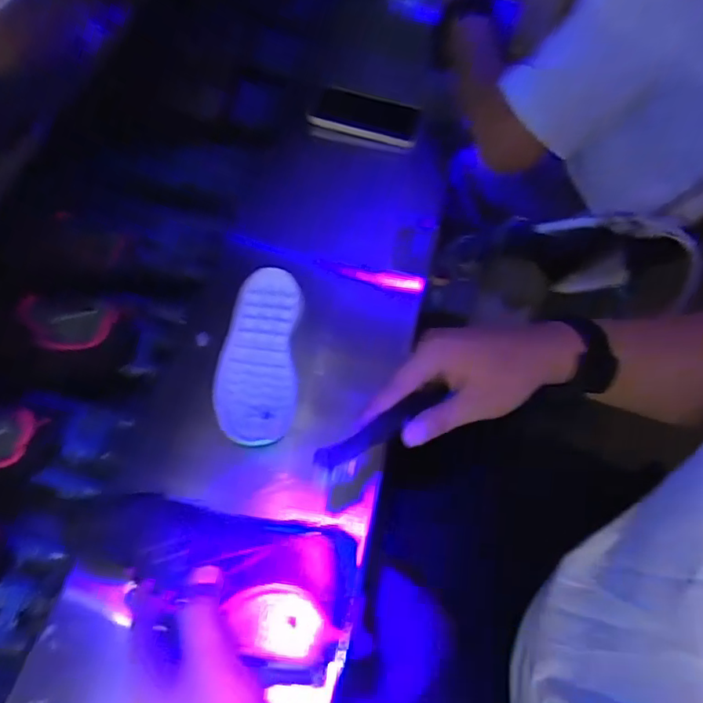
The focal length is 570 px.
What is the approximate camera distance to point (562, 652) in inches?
16.52

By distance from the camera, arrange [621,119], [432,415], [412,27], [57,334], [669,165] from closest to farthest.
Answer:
[432,415] < [57,334] < [621,119] < [669,165] < [412,27]

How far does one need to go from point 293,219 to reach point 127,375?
44.4 centimetres

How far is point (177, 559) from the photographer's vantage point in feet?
1.135

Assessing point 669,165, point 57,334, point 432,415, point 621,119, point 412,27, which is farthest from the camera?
point 412,27

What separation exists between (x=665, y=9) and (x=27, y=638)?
0.838 meters

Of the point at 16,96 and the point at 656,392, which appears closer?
the point at 656,392

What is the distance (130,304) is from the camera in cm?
63.9

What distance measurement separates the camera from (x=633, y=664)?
0.358 meters

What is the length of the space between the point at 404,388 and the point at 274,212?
61.0cm

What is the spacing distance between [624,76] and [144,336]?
0.596 metres

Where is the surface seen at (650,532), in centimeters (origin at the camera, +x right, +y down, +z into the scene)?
(21.6, 13.1, 41.3)

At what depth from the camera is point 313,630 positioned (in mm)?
323

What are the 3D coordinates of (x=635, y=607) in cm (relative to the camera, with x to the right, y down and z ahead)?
(18.9, 17.1, 38.0)

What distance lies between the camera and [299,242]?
1.022 m

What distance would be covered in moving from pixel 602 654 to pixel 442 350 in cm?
23.5

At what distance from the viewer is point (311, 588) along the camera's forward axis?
331 mm

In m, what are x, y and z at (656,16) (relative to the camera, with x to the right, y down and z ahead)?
(0.303, -0.334, 0.569)

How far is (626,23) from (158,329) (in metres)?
0.593

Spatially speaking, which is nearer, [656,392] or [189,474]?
[656,392]

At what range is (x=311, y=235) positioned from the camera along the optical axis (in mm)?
1005

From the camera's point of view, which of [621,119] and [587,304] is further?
[587,304]

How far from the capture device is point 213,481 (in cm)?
62.1
